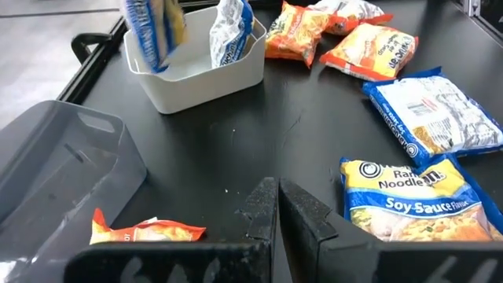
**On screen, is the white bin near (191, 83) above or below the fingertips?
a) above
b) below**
a)

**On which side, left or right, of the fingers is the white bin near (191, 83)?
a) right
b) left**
b)

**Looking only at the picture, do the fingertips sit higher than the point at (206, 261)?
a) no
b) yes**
b)

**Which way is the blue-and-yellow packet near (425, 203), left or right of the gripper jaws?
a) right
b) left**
a)

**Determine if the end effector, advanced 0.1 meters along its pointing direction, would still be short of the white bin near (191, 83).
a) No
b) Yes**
b)

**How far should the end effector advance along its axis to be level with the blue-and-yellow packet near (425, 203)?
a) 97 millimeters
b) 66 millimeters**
a)

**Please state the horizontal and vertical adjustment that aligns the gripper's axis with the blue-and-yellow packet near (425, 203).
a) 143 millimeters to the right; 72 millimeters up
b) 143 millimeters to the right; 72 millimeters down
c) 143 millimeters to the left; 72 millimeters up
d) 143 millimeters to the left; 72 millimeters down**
b)

